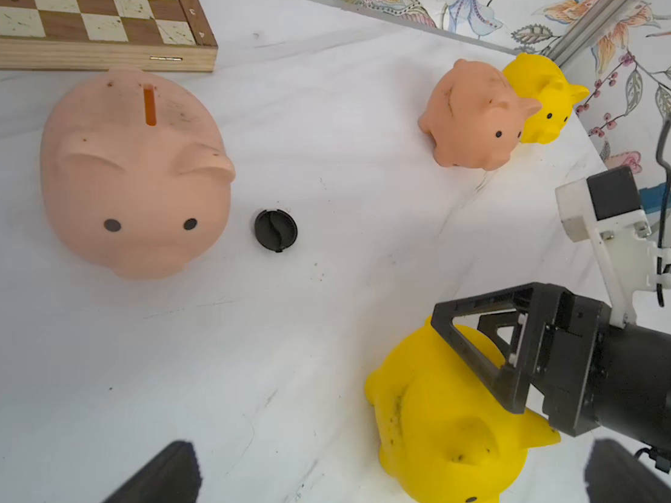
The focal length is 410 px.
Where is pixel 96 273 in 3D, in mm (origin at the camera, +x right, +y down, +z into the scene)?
(-152, 12, 292)

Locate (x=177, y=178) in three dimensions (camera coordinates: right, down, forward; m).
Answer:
(-0.083, -0.037, 0.233)

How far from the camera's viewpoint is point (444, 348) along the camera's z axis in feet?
0.812

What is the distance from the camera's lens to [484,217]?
47.2 centimetres

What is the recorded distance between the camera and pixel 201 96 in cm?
38.2

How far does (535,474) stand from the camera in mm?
353

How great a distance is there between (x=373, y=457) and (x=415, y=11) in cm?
60.1

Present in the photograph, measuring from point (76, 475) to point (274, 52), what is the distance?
376 mm

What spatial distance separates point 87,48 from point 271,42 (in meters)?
0.180

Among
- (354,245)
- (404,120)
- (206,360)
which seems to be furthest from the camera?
(404,120)

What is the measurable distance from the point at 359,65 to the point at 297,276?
283 mm

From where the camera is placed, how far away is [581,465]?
37.6 cm

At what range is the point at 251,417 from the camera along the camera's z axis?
289mm

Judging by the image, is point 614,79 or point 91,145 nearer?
point 91,145

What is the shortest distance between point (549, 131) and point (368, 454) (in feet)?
1.436

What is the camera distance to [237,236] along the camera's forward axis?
0.340 metres

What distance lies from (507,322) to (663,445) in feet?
0.296

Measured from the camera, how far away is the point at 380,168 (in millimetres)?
434

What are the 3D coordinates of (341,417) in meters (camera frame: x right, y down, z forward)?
(0.007, 0.115, 0.311)

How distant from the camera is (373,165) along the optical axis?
43.3 cm

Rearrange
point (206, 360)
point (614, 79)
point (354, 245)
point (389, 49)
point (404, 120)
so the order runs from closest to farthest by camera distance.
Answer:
point (206, 360), point (354, 245), point (404, 120), point (389, 49), point (614, 79)

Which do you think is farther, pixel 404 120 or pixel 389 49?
pixel 389 49

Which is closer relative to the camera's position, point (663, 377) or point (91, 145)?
point (663, 377)
